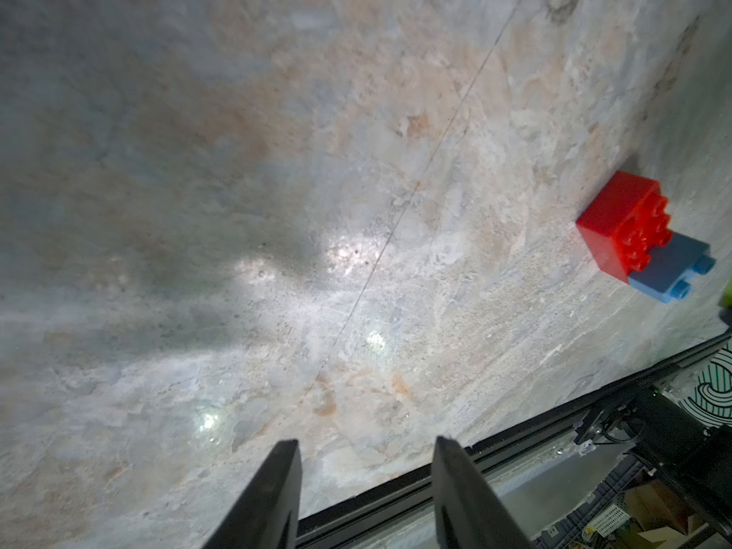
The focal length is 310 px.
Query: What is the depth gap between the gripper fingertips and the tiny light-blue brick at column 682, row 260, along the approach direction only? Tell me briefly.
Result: 88 mm forward.
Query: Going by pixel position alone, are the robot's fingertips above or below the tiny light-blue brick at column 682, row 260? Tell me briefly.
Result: The robot's fingertips appear below the tiny light-blue brick at column 682, row 260 in the photo.
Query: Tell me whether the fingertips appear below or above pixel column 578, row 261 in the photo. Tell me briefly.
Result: In the photo, the fingertips are below pixel column 578, row 261.
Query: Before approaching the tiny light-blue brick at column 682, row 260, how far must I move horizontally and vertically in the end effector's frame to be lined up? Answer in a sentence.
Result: You'd move 169 mm right and 23 mm up.
